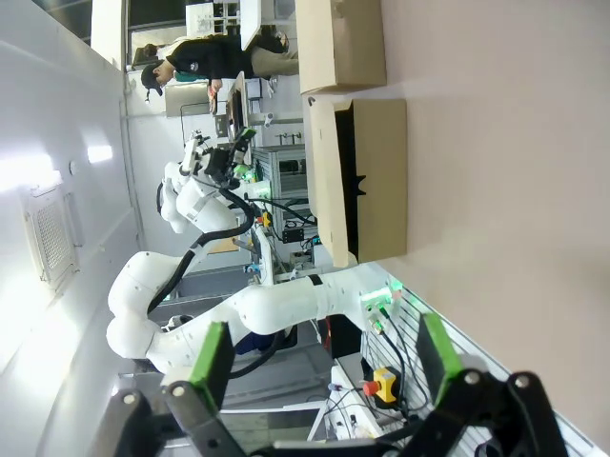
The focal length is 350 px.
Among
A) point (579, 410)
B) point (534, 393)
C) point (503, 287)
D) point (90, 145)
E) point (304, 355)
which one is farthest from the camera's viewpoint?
point (304, 355)

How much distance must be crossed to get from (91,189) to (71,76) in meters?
1.229

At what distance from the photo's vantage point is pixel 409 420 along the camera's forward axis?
81.1 centimetres

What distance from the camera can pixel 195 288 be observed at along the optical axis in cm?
493.3

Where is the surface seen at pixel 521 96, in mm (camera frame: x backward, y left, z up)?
(-268, -209, 135)

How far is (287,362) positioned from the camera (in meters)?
4.295

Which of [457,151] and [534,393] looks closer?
[534,393]

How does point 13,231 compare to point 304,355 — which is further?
point 304,355

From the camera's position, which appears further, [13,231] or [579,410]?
[13,231]

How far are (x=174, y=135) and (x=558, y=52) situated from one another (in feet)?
17.127

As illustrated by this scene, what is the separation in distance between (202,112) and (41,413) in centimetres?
437.9

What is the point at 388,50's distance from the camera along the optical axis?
47.5 cm

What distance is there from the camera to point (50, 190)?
2.177m

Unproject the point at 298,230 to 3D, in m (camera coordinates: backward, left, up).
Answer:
(-2.563, 0.056, 0.033)

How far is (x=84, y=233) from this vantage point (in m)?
2.894

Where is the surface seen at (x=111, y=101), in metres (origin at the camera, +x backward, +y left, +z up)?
(-3.687, 2.507, 1.720)

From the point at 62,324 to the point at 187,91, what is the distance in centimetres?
366.5

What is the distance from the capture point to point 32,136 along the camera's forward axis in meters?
1.863

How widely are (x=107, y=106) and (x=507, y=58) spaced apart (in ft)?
14.533

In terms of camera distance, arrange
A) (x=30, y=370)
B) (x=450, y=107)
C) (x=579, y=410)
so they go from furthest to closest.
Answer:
(x=30, y=370) → (x=450, y=107) → (x=579, y=410)

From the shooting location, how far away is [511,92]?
0.280m

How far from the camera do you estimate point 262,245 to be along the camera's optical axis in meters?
2.648

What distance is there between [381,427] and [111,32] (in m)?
5.153
